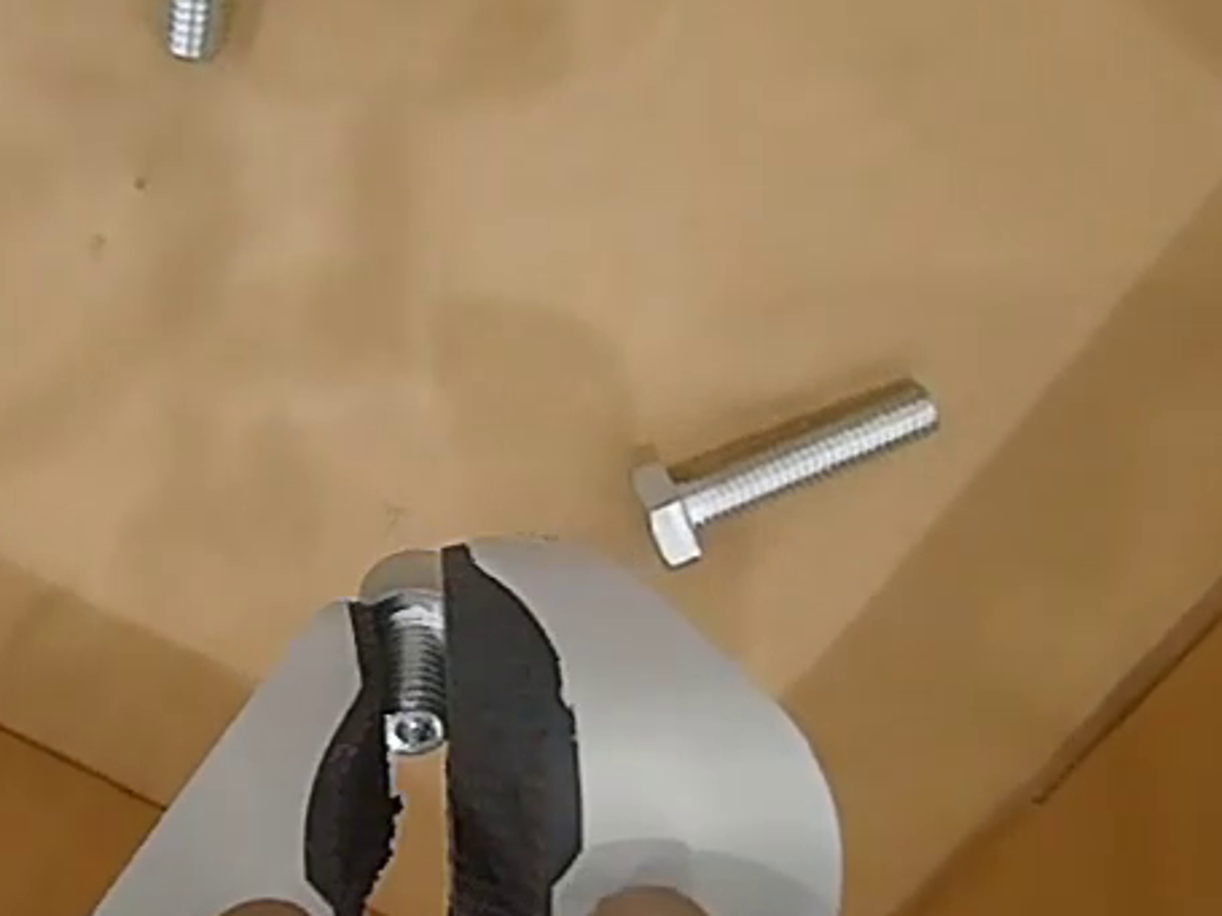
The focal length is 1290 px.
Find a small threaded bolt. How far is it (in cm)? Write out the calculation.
Pixel: (882, 420)
Edge pixels: (649, 518), (937, 422)
Apparent span = sqrt((937 - 649)^2 + (518 - 422)^2) = 304 px
True span: about 4.0 cm
Depth = focal length * true span / apparent span = 1290 * 4.0 / 304 = 17.0 cm
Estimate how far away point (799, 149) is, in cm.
15.5
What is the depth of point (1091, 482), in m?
0.173
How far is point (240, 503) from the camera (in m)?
0.176
